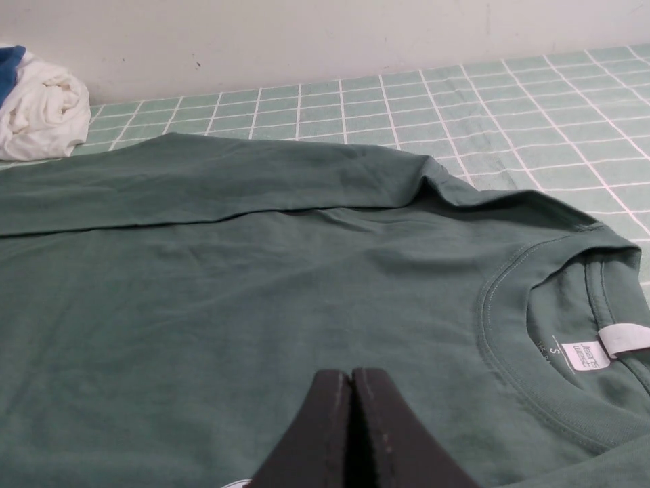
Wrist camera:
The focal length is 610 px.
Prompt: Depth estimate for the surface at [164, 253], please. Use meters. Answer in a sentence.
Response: Along the camera's viewing axis, the surface at [164, 253] is 0.451 metres out.

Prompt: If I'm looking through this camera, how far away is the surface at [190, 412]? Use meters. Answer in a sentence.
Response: From the lens, the surface at [190, 412] is about 0.320 metres away.

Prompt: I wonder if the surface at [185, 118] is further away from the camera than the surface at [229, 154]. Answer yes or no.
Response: yes

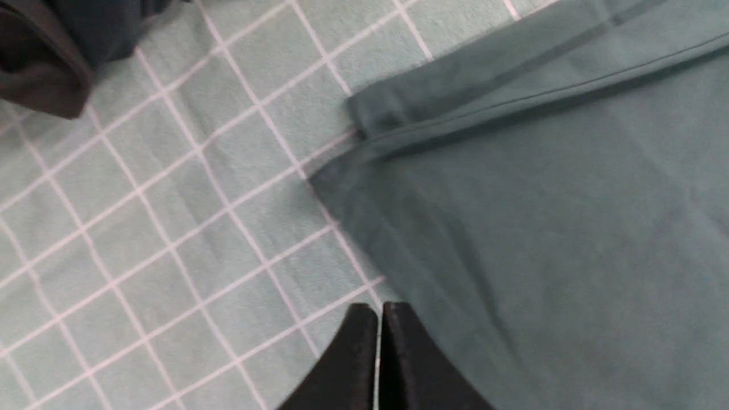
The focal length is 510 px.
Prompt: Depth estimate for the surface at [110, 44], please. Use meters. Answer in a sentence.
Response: Along the camera's viewing axis, the surface at [110, 44] is 0.276 metres out.

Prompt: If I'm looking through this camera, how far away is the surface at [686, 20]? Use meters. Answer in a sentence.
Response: From the lens, the surface at [686, 20] is about 0.249 metres away.

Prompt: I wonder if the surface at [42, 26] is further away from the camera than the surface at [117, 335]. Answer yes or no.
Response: no

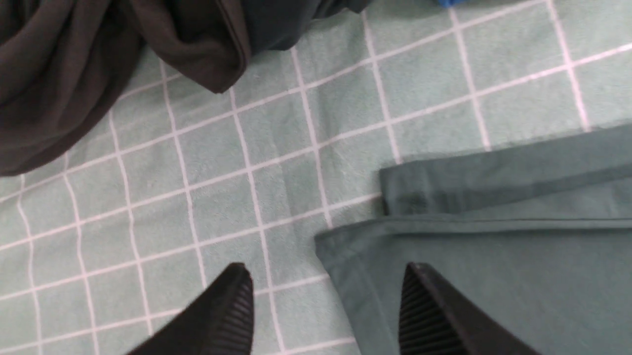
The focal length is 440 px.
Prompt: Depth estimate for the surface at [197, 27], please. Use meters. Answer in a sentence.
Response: Along the camera's viewing axis, the surface at [197, 27] is 0.247 metres out.

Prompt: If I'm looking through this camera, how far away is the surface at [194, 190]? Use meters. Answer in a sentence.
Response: From the lens, the surface at [194, 190] is about 0.298 metres away.

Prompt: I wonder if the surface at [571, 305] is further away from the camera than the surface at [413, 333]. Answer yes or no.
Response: yes

